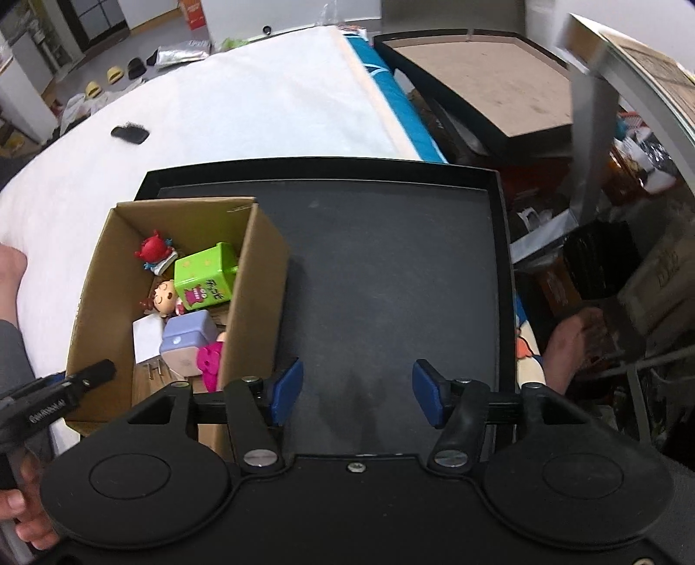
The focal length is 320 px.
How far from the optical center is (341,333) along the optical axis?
11.58 inches

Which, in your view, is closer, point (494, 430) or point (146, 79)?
point (494, 430)

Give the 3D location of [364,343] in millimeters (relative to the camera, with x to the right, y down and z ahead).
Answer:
(7, 49, 291)

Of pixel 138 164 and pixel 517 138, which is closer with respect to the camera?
pixel 517 138

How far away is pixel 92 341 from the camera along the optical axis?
211 mm

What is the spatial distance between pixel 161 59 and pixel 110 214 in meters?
1.653

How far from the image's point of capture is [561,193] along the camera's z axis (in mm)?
659

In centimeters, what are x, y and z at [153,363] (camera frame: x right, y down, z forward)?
(-19.3, 7.1, 25.8)

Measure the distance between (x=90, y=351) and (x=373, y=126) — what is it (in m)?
0.404

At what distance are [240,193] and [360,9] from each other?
4.787 feet

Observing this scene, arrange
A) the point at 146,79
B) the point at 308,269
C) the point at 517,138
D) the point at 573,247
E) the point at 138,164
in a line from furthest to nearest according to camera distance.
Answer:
the point at 146,79 > the point at 573,247 > the point at 138,164 > the point at 517,138 > the point at 308,269

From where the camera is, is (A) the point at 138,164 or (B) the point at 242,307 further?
(A) the point at 138,164

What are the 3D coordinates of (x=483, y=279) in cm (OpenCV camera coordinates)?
(12.6, -0.9, 30.5)

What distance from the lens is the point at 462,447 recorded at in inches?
2.38

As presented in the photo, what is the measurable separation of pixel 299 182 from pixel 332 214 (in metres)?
0.058

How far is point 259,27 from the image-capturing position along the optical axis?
3.608 ft

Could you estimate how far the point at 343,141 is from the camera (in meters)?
0.377

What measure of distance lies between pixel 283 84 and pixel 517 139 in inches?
14.00

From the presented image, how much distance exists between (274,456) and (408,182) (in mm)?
328

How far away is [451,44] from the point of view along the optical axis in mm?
520

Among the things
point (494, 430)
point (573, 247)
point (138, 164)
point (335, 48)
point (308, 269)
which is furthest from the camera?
point (573, 247)

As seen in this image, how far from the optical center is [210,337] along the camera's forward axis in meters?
0.250

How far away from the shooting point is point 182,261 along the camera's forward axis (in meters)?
0.258
